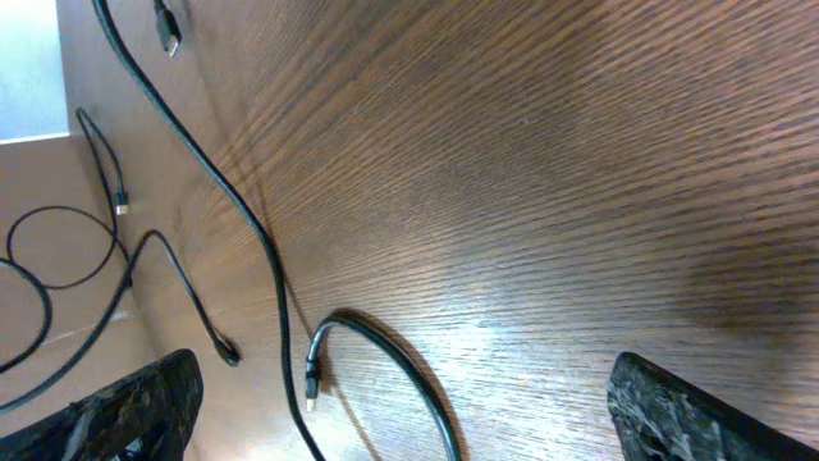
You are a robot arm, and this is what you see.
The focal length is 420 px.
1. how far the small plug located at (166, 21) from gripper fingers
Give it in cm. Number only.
28.6
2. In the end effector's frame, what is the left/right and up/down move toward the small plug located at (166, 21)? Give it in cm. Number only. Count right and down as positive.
[-15.6, -8.3]
